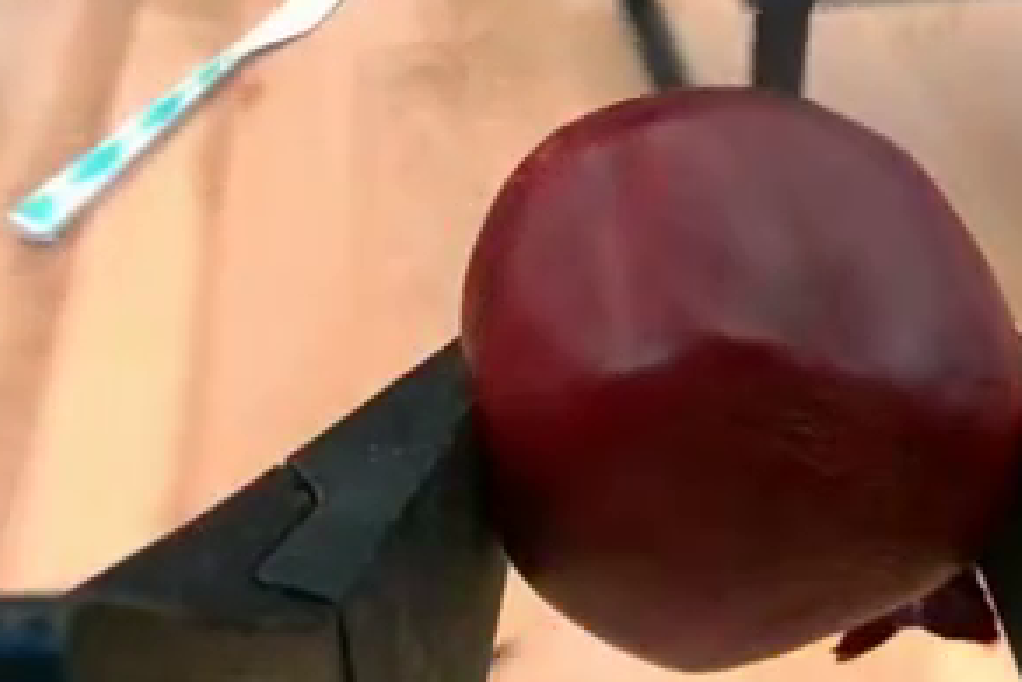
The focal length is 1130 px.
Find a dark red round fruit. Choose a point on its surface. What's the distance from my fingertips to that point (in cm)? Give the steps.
Where the fingertips would meet: at (727, 365), depth ~ 10.9 cm
Dark red round fruit: at (747, 354), depth ~ 7.8 cm
Forward = object depth - fingertip depth = 7.8 - 10.9 = -3.1 cm
Right of the fingertips ~ -0.2 cm
Down from the fingertips ~ -0.6 cm
Straight-line distance = sqrt(forward**2 + right**2 + down**2) = sqrt((-3.1)**2 + (-0.2)**2 + (-0.6)**2) = 3.2 cm
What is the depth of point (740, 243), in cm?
8.2
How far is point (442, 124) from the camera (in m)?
0.449
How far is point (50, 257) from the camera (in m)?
0.391
